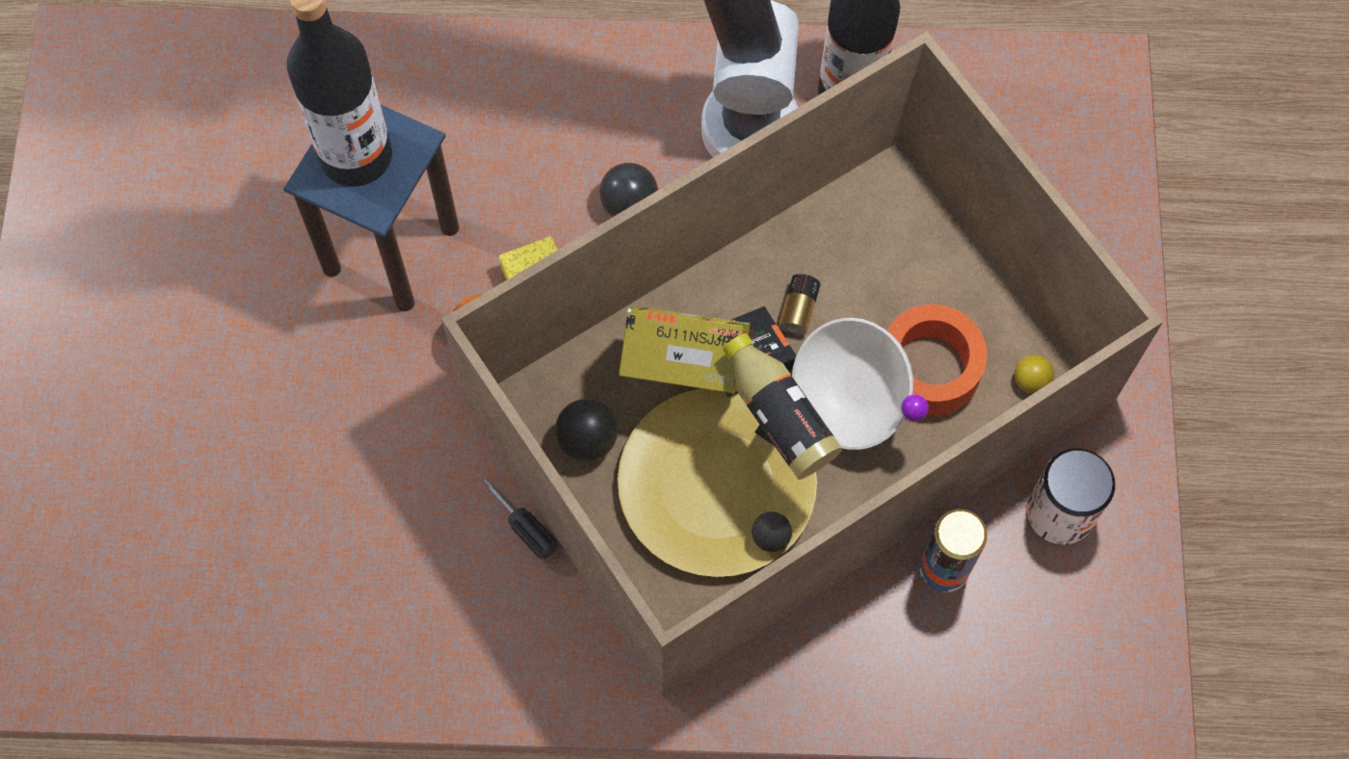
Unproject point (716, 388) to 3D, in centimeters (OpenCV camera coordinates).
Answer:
(4.4, 1.0, 206.4)

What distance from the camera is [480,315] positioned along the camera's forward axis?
200.4 centimetres

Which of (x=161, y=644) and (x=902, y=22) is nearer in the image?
(x=161, y=644)

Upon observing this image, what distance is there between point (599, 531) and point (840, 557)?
0.903 ft

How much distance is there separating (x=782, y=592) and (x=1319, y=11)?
1.81 m

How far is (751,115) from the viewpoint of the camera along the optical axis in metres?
2.20

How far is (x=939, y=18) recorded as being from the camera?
328.0 centimetres

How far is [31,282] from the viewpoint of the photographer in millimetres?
2233

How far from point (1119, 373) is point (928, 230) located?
30.3 centimetres

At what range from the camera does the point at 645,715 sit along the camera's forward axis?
2.06 meters

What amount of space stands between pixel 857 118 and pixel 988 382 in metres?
0.32

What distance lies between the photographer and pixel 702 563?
6.893ft

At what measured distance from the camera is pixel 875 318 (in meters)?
2.22

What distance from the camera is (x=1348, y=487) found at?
2990mm

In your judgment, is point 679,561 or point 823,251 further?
point 823,251

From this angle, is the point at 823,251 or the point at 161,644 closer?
the point at 161,644

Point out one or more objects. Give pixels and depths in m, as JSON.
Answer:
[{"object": "ball", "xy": [586, 430], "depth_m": 2.101}, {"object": "bottle", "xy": [337, 97], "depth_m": 1.871}]

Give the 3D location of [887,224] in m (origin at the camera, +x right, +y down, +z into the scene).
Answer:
(0.243, -0.176, 2.261)
